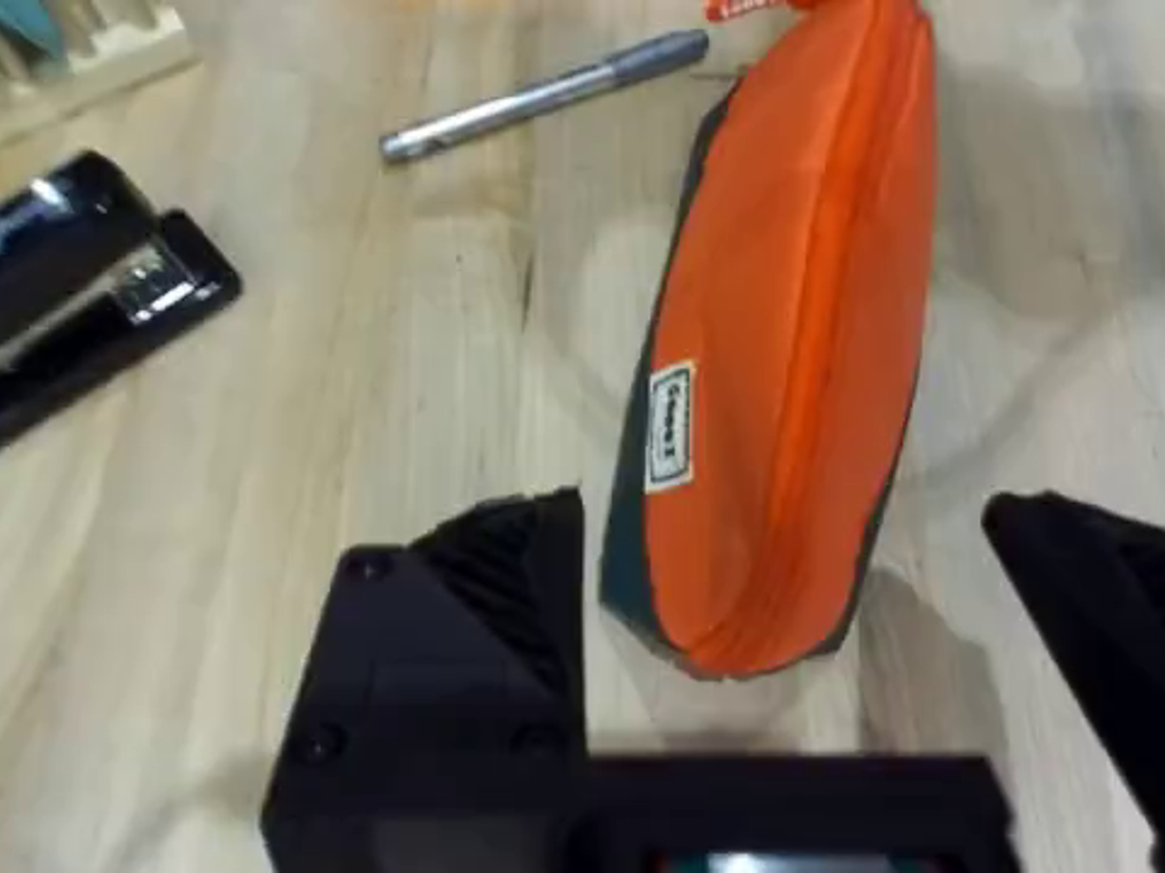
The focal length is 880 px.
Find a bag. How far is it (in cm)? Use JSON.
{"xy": [790, 364], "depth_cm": 21.2}
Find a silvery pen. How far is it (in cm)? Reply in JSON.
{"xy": [542, 98], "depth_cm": 35.2}
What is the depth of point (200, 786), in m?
0.256
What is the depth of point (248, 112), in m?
0.357
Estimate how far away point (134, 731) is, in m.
0.262
